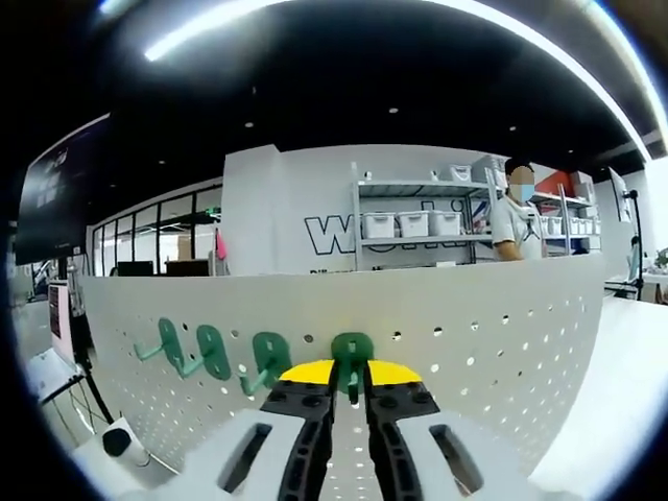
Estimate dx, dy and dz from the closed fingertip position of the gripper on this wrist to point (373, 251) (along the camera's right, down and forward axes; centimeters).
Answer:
(29.2, -12.5, 245.5)

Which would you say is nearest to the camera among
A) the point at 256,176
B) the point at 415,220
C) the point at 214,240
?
the point at 415,220

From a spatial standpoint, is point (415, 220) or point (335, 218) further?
point (335, 218)

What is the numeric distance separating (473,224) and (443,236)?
2.937ft

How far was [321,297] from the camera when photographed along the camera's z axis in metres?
0.122

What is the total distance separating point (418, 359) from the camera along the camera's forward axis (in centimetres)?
12.0

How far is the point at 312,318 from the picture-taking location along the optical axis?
0.123m

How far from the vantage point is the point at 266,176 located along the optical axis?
254.7 centimetres

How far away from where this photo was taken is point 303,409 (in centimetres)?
6.0

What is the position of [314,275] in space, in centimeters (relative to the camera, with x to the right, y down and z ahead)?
(-1.8, 1.0, 12.2)

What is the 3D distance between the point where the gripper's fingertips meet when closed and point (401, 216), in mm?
2051

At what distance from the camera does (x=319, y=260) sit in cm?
261.7

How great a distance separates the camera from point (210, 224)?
3.250 metres

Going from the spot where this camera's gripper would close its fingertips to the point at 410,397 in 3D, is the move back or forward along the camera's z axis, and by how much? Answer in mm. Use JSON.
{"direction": "back", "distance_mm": 59}

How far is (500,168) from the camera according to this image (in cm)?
208.0

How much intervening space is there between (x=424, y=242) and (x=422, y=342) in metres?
2.595

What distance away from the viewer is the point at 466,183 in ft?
6.764

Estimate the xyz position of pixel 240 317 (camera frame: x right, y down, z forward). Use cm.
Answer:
(-6.8, 3.9, 12.6)

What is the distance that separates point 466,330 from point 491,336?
0.022 m

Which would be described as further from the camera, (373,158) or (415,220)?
(373,158)

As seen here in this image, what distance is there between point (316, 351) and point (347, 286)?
0.144 feet

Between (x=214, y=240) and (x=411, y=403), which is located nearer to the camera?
(x=411, y=403)

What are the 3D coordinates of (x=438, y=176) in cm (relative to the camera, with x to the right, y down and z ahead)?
(115.9, -101.5, 250.2)

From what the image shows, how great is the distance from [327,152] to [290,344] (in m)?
2.875

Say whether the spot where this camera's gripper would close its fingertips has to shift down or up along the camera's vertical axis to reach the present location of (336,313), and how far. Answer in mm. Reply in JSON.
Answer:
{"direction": "up", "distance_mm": 23}

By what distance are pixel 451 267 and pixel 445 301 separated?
20 millimetres

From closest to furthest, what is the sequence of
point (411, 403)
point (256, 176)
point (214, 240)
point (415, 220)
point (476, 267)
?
point (411, 403), point (476, 267), point (415, 220), point (214, 240), point (256, 176)
